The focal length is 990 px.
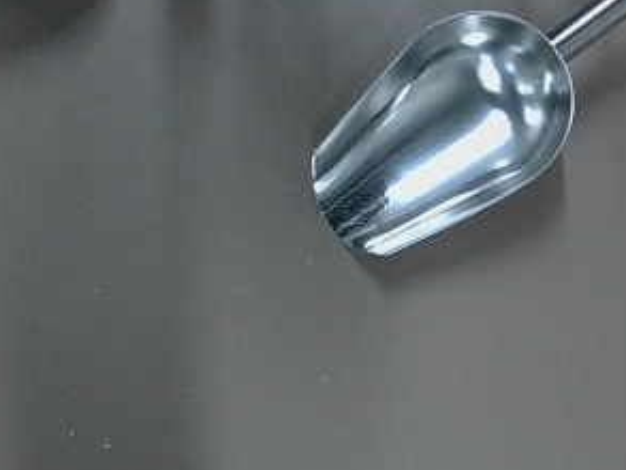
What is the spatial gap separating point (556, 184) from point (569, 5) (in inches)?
4.13

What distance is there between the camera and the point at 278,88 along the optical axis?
55.3 centimetres

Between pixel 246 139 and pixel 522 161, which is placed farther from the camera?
pixel 246 139

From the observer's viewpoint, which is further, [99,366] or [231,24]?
[231,24]

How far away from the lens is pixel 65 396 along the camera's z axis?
0.525 meters

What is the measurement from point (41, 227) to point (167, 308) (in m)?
0.081

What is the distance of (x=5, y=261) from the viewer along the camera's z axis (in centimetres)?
54.0

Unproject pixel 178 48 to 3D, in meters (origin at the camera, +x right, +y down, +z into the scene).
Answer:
(-0.074, -0.103, 0.561)

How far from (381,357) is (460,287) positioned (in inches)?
2.25

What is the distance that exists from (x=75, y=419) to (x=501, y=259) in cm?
24.0

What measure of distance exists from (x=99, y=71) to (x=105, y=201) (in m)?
0.074

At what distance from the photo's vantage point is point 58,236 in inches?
21.34

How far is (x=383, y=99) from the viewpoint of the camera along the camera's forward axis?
0.522 meters

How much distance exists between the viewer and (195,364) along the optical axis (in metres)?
0.525

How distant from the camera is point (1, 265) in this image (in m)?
0.540

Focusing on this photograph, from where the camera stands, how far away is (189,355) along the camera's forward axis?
0.526 meters

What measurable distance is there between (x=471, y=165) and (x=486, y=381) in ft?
0.376

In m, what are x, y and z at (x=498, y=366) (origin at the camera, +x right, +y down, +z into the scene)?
(0.099, 0.070, 0.517)

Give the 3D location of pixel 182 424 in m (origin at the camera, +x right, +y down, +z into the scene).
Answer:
(-0.068, 0.099, 0.519)

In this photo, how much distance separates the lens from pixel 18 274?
1.767ft

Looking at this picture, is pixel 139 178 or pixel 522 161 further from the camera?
pixel 139 178
